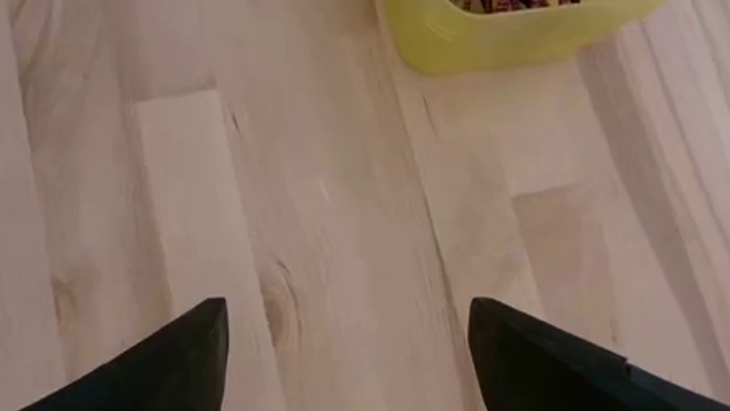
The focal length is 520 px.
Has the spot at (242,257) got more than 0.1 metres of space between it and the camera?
yes

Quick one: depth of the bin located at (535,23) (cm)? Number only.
24.8

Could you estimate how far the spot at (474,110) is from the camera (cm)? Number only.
29.4

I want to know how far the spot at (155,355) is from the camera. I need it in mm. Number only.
72

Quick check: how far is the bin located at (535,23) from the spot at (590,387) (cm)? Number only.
21.1

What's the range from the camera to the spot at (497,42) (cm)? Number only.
26.2

